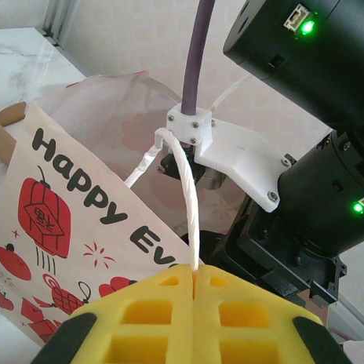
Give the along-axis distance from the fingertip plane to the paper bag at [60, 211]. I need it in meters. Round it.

~0.08 meters

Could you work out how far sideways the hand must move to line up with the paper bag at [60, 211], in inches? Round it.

3 inches to the left

